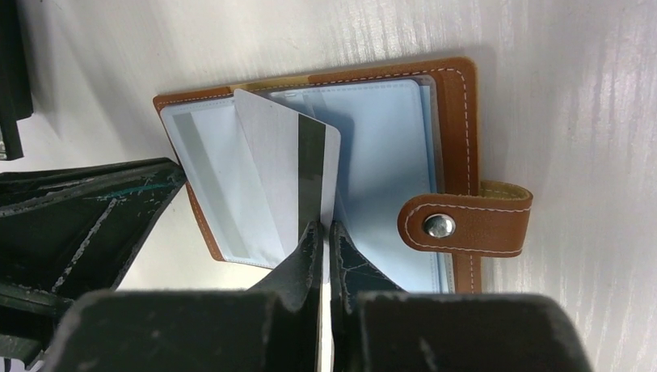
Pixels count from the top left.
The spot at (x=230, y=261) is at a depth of 217 mm.
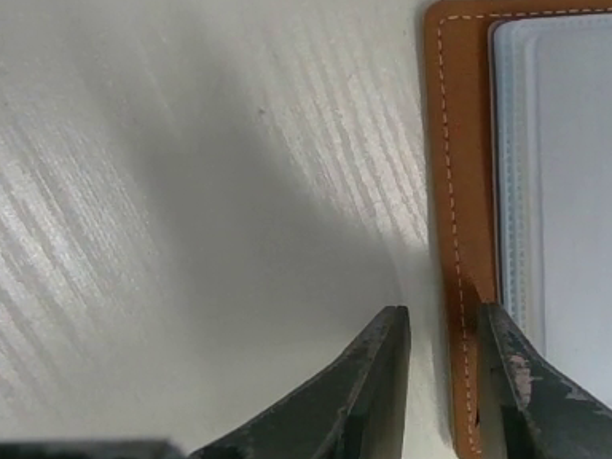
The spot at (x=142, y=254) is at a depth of 134 mm.
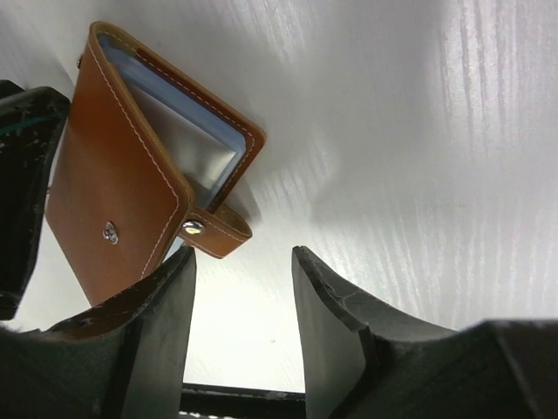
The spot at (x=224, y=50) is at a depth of 129 mm.
